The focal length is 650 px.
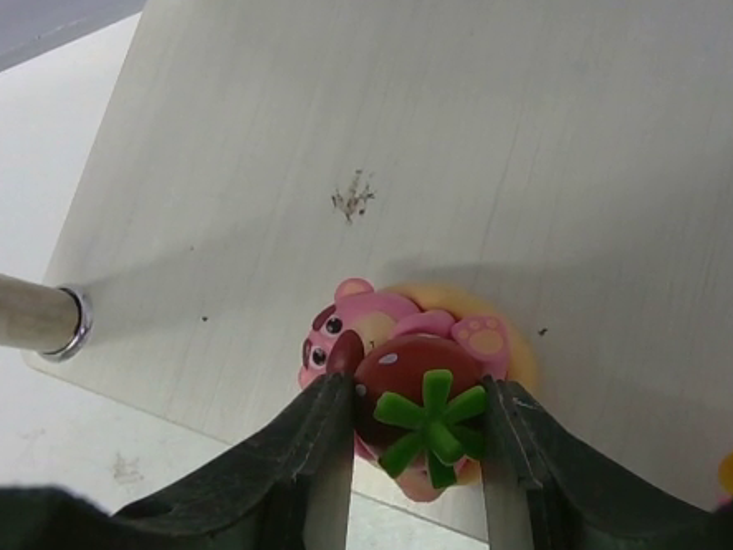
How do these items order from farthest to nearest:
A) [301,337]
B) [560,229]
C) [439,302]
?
[301,337] → [560,229] → [439,302]

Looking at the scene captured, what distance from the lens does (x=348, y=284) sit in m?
0.18

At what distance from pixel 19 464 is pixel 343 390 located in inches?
11.24

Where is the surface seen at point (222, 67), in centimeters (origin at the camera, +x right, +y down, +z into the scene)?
(-5.6, -8.2, 26.4)

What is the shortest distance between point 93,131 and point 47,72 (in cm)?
6.7

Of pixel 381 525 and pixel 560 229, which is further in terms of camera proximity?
pixel 381 525

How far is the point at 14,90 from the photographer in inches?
16.81

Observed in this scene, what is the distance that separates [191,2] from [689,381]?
243 mm

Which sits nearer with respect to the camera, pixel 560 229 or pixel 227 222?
pixel 560 229

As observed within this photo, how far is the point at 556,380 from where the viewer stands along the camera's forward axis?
17.9 centimetres

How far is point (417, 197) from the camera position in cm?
21.2

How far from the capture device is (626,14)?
19.7cm

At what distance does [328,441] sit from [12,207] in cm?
36.2

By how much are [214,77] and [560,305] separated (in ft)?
0.54

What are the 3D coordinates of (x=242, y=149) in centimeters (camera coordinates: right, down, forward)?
(-4.6, -4.7, 24.9)

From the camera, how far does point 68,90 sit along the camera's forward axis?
405mm

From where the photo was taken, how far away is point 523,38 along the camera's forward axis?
0.21 m

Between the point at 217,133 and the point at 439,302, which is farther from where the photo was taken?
the point at 217,133

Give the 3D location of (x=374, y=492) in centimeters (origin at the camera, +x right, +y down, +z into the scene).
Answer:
(0.3, 6.5, 19.3)

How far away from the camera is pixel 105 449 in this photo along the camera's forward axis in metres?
0.33

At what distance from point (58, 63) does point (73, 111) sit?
41 mm

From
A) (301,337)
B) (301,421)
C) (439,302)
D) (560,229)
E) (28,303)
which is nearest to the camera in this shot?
(301,421)

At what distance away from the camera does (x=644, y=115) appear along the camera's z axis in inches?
7.34
